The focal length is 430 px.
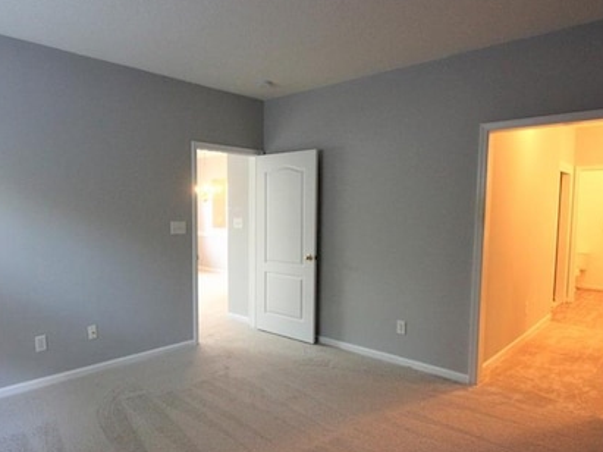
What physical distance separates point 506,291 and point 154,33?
3639mm

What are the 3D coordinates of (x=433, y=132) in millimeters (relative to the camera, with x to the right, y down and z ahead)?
(1063, -745, 3616)

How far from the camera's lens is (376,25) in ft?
9.59

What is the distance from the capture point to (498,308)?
3889mm

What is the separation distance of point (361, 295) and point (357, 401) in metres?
1.22

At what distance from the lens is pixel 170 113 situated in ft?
13.1

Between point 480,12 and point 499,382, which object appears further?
point 499,382

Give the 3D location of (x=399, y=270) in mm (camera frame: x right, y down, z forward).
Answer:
(856, 405, 3809)

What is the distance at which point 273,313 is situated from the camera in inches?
185

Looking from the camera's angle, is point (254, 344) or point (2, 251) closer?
point (2, 251)

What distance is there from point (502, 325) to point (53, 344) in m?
3.89

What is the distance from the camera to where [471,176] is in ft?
11.2

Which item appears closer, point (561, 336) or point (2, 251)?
point (2, 251)

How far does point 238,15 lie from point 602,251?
25.2ft

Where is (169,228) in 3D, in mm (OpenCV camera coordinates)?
(-1255, 29, 3996)

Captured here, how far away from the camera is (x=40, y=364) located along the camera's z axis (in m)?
3.16

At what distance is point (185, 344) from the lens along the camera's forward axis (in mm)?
4154

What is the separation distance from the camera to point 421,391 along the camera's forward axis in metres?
3.24

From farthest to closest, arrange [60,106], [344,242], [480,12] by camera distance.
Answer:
[344,242]
[60,106]
[480,12]

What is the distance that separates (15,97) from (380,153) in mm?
2906

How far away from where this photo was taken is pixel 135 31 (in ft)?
9.71

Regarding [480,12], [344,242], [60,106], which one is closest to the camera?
[480,12]

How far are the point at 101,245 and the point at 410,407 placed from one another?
273cm
